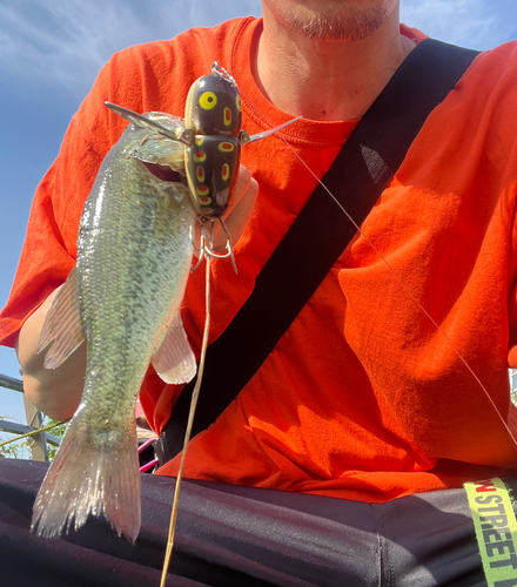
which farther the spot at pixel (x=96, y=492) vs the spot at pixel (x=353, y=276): The spot at pixel (x=353, y=276).
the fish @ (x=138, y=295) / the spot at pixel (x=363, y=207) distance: 175 mm.
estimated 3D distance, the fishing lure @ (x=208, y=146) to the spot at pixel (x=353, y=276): 165 mm.
